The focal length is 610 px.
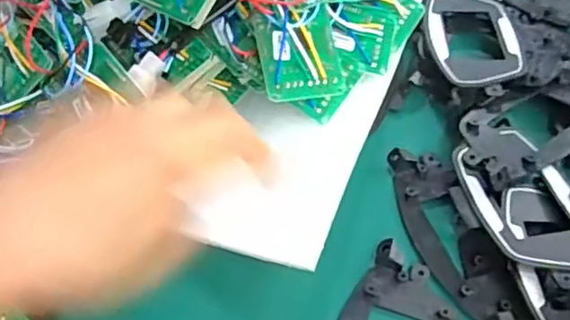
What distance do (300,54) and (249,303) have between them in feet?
0.507

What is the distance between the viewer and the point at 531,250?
0.349 metres

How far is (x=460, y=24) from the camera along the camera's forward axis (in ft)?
1.572

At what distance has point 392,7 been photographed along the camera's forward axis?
0.442 metres

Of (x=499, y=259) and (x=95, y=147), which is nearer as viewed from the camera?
(x=95, y=147)

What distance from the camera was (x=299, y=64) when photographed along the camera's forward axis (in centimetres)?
37.9

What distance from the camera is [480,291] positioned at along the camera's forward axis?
352mm

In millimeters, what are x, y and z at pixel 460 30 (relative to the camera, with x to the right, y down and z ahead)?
(129, -96, 475)

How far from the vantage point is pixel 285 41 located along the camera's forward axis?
1.245ft

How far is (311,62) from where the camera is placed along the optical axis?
0.381m

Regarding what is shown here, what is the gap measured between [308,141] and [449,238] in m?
0.101

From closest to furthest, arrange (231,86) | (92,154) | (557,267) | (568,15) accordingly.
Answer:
1. (92,154)
2. (557,267)
3. (231,86)
4. (568,15)

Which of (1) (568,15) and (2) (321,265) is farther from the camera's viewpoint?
(1) (568,15)

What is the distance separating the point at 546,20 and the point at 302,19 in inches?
8.28

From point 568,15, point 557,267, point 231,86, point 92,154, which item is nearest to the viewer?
point 92,154

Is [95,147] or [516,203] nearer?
[95,147]

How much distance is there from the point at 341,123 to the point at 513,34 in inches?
5.97

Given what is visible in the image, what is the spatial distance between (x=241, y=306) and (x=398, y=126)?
166 mm

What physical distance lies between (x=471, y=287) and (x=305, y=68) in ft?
0.523

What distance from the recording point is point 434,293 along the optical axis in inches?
13.80

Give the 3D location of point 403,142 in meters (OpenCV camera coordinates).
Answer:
(0.077, -0.011, 0.415)

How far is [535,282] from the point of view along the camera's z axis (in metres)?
0.345

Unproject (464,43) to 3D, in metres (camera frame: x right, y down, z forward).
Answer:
(0.128, -0.084, 0.463)
